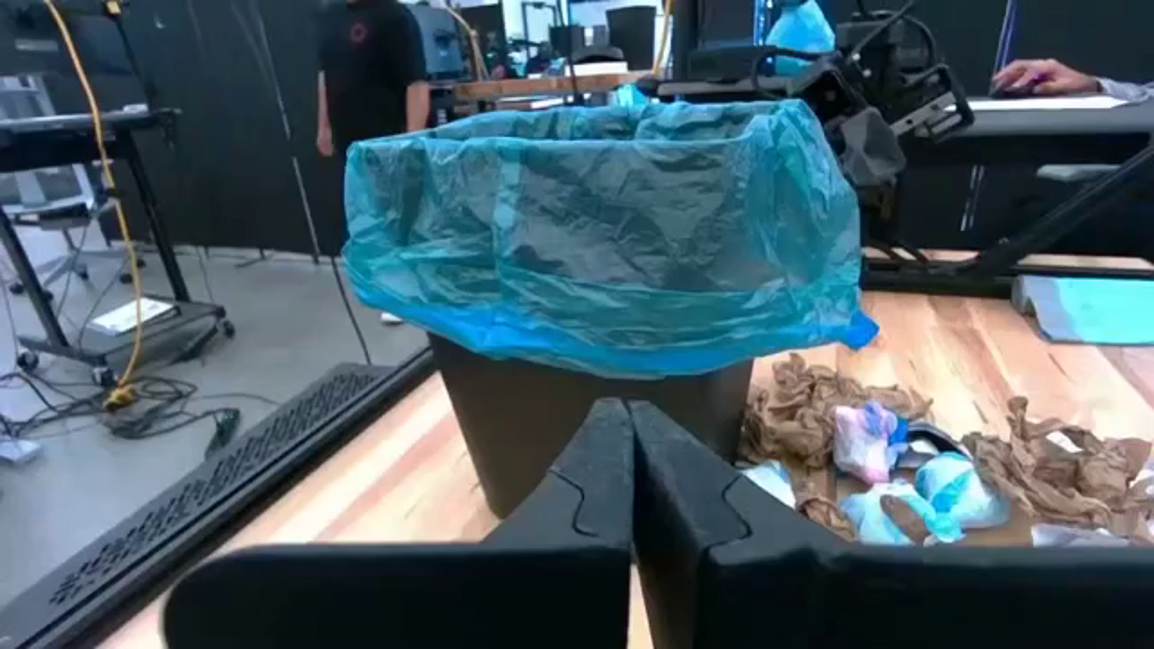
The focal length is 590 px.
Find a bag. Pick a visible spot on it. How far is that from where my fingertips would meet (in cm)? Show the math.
Where the fingertips would meet: at (635, 432), depth ≈ 11.0 cm
Bag: at (597, 226), depth ≈ 21.2 cm
Ahead = object depth - fingertip depth = 21.2 - 11.0 = 10.2 cm
Right of the fingertips ≈ -0.4 cm
Down from the fingertips ≈ -5.7 cm
Distance = sqrt(ahead^2 + right^2 + down^2) = sqrt(10.2^2 + (-0.4)^2 + (-5.7)^2) = 11.7 cm
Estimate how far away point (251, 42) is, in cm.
300.7
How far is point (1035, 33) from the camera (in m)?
1.721
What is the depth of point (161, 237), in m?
2.663
